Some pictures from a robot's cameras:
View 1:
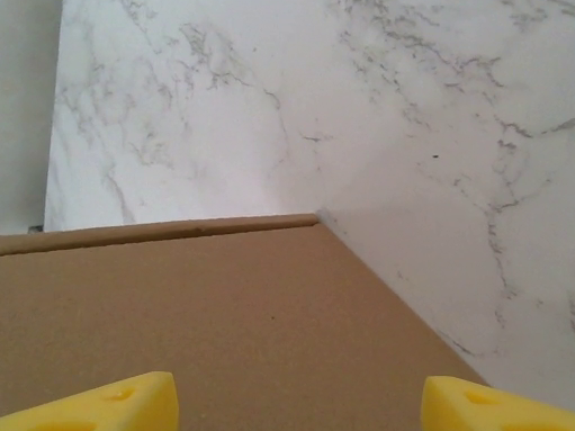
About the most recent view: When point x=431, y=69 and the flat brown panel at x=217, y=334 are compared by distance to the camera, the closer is the flat brown panel at x=217, y=334.
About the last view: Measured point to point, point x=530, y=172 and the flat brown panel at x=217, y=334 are 12.8 cm apart.
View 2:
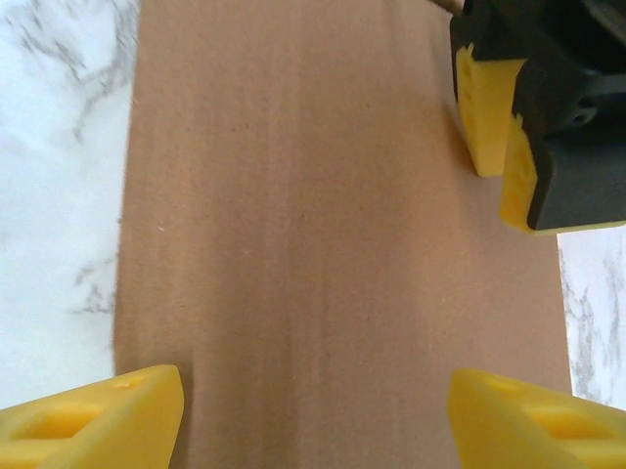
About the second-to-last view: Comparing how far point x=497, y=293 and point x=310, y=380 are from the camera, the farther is point x=497, y=293.
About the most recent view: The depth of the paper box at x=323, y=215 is 15.3 cm.
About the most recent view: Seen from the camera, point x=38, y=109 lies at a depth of 13.0 cm.
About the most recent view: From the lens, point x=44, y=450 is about 5.8 cm away.
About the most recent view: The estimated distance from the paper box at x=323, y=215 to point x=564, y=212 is 8.2 cm.
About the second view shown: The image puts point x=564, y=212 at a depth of 11.7 cm.
